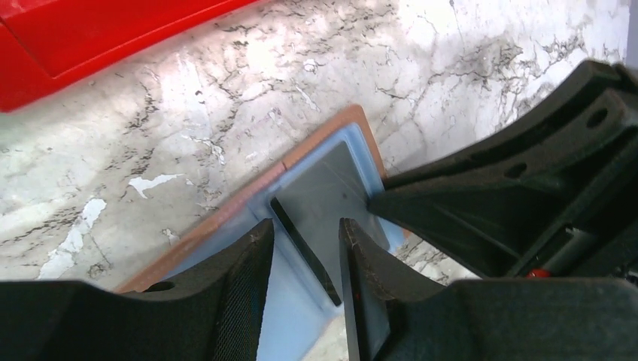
**Tell me if the point at 166,80 is nearer to the camera than 10 centimeters.**
no

**Can you measure the point at 235,316 to the point at 158,307 (cm)? Just the number.**
4.0

**How far is the point at 47,144 from me, looking through this camera (cm)? Just the number.**
11.7

**What's the distance to the point at 448,162 from the camera position (cm)? Just the number.**
17.4

**Can you measure the point at 166,80 to the point at 47,144 (cm)? Just the number.**
4.9

**Tell me the distance from the camera to the point at 230,25. [cm] Just the number.**
14.7

